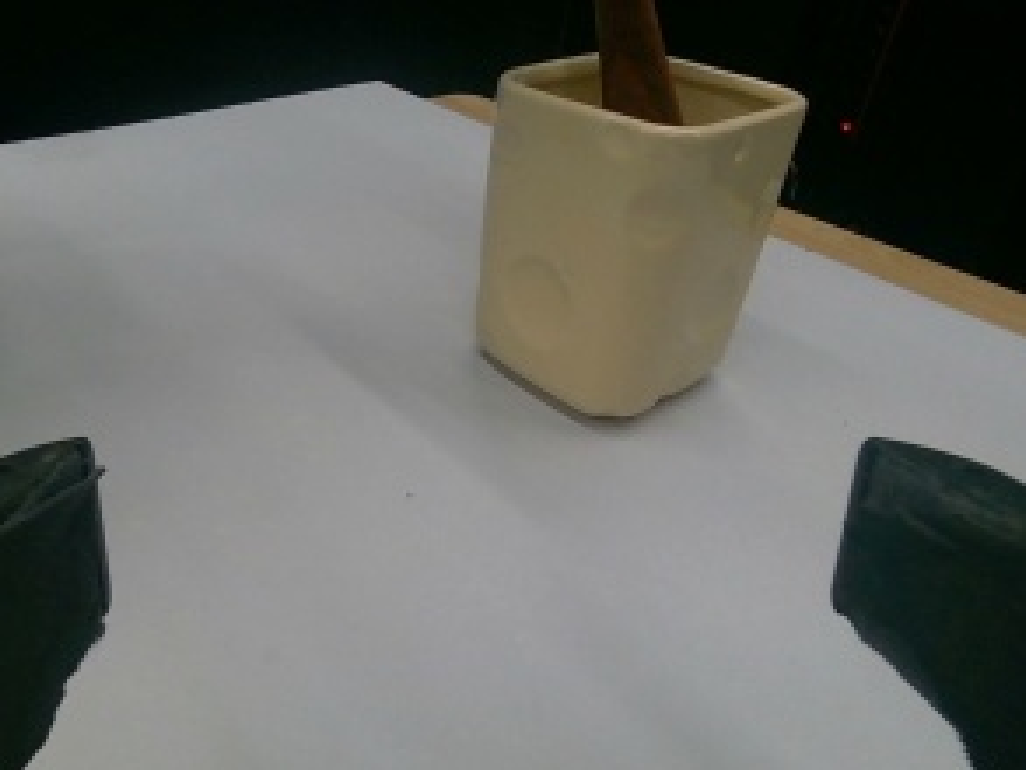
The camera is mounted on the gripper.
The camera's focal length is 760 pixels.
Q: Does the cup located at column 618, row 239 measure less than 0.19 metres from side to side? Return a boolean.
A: true
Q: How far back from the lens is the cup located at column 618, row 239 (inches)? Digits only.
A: 9
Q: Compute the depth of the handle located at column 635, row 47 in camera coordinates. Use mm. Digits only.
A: 243
